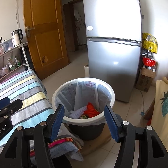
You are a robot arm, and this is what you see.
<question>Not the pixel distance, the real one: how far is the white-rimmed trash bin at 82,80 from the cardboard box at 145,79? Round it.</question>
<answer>Approx. 34 in.</answer>
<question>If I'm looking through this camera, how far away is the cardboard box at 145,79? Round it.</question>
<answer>Approx. 33 in.</answer>
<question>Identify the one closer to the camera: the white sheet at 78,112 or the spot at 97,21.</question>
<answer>The white sheet at 78,112.</answer>
